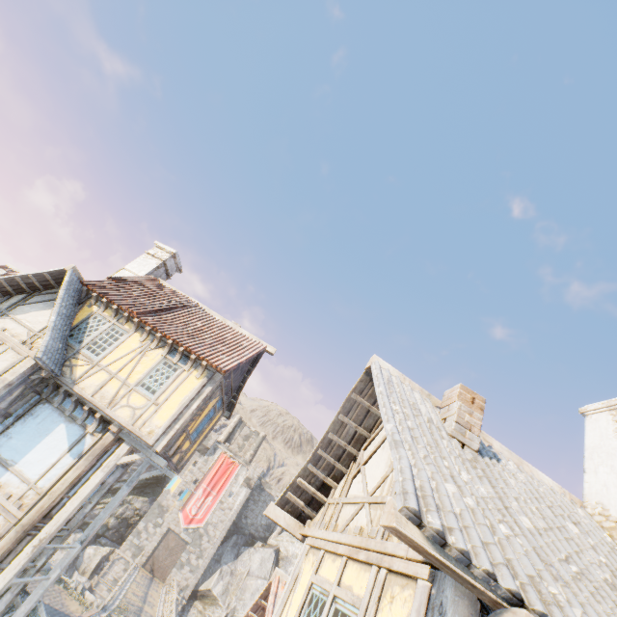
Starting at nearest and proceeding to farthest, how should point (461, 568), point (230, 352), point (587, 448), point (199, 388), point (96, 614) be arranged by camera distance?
1. point (461, 568)
2. point (587, 448)
3. point (199, 388)
4. point (230, 352)
5. point (96, 614)

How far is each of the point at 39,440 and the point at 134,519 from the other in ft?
118

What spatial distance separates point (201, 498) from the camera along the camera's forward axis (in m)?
37.7

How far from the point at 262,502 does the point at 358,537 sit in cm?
4535

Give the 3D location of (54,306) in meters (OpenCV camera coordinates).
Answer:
(-9.23, -0.09, 11.20)

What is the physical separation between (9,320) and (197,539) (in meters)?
36.6

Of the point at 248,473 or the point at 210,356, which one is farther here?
the point at 248,473

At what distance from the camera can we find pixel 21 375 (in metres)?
9.38

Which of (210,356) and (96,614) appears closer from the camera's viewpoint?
(210,356)

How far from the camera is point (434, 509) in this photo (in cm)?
270

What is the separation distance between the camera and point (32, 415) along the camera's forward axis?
383 inches

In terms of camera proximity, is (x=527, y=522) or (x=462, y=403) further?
(x=462, y=403)

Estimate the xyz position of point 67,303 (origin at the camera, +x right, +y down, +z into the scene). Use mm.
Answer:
(-8522, -188, 10930)

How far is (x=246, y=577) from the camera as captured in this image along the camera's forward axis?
1398 inches

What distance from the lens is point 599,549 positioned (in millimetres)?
4602

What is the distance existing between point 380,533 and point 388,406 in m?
1.58

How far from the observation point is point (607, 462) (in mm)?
6242

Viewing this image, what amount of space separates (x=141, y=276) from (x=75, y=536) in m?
35.3

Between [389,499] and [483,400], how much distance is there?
376 cm

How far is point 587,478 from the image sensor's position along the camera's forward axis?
6363 mm

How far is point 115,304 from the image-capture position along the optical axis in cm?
1150

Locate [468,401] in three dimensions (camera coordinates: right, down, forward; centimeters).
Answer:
(286, 167, 552)

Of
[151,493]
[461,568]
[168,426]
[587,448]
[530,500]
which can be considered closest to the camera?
[461,568]
